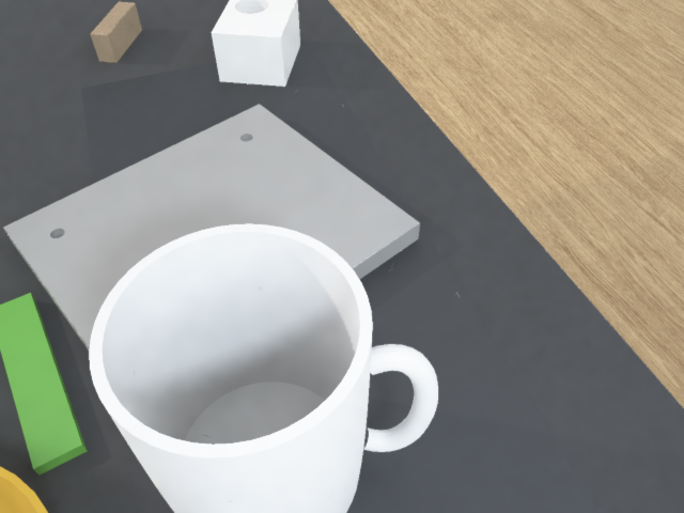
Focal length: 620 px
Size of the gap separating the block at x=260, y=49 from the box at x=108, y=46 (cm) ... 9.8
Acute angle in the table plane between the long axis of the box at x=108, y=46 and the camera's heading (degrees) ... 11
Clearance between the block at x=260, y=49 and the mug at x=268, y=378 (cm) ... 28.3
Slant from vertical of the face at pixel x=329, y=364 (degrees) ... 2
